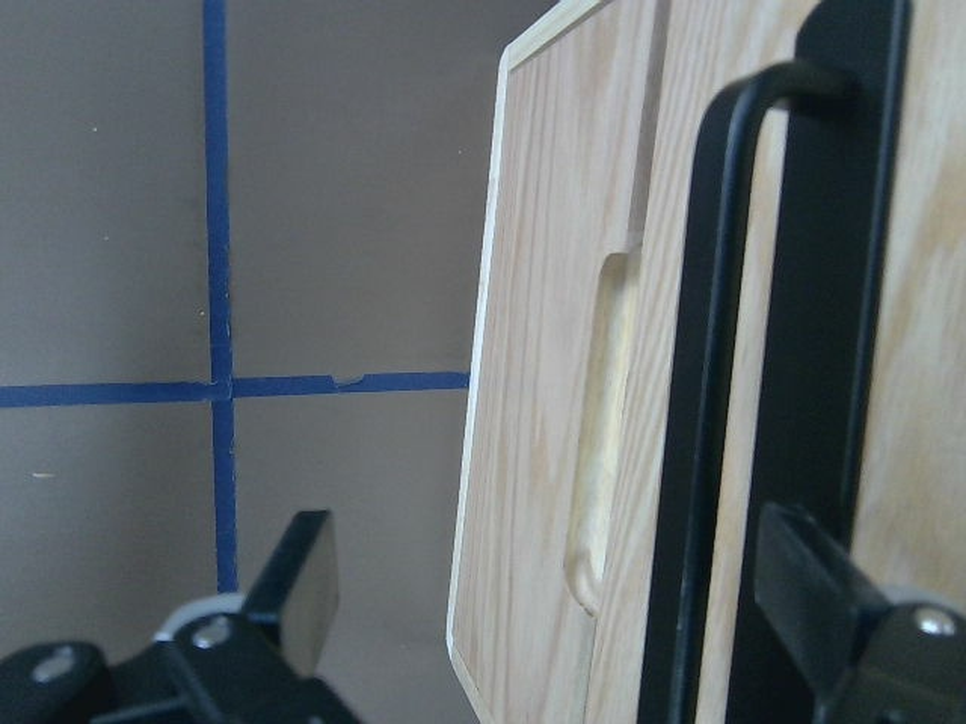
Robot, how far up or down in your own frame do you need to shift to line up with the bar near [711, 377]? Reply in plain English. To line the gripper up with the bar near [711, 377] in its own frame, it must move 3.8 centimetres up.
